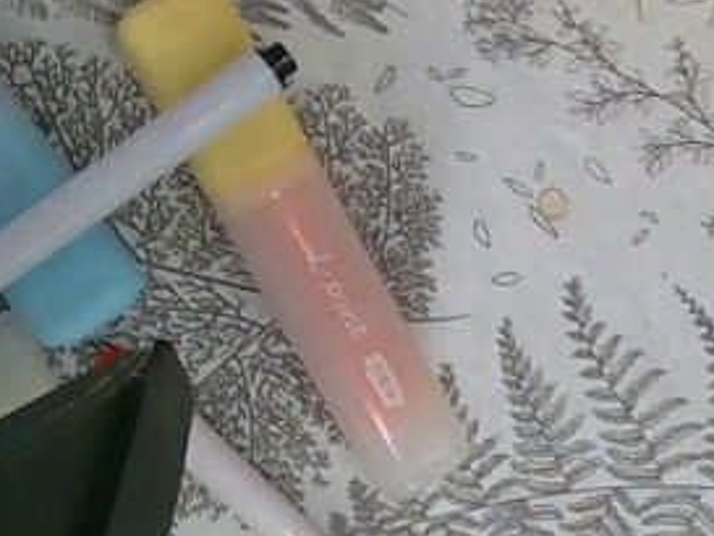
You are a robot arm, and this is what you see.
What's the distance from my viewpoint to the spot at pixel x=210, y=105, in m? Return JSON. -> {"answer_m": 0.218}
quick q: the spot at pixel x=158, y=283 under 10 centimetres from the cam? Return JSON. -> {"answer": false}
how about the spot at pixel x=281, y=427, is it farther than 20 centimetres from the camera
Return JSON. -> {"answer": true}
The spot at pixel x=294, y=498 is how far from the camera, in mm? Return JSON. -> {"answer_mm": 255}
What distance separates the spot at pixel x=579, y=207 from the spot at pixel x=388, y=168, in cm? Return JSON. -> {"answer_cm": 4.8}
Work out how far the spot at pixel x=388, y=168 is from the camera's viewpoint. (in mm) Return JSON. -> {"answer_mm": 258}
